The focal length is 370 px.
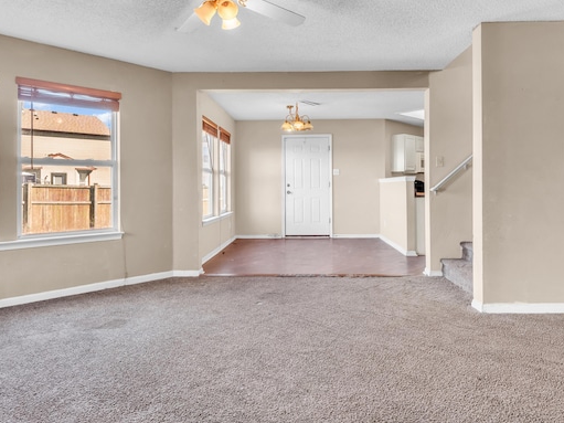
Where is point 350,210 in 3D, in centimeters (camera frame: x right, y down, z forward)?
(136, -3, 737)

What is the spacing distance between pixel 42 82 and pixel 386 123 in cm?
571

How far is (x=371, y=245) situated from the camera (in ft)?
21.0

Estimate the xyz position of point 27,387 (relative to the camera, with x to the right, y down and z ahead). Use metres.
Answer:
(-1.28, 0.88, 1.98)

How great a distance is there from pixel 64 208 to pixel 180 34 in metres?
2.03

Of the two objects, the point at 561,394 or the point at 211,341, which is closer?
the point at 561,394

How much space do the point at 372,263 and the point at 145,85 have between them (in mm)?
3491

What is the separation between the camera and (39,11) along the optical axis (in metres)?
2.81

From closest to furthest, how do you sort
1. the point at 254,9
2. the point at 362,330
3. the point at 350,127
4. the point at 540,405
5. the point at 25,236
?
the point at 540,405, the point at 254,9, the point at 362,330, the point at 25,236, the point at 350,127

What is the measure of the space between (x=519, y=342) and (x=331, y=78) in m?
3.11

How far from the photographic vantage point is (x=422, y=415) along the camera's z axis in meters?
1.66

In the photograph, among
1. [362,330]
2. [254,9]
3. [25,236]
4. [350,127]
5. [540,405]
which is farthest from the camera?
[350,127]

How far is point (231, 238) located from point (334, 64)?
4.03 meters

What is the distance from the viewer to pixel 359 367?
2.12 m

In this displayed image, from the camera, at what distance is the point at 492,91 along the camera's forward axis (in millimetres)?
2893

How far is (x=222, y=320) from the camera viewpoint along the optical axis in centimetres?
291

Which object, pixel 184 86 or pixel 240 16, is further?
pixel 184 86

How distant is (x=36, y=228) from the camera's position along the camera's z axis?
141 inches

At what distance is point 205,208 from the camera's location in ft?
18.4

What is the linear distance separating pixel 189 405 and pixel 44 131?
9.98 feet

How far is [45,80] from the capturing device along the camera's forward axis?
3507mm

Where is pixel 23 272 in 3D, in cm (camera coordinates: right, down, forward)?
(-230, 53, 346)

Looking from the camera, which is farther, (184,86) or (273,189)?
(273,189)
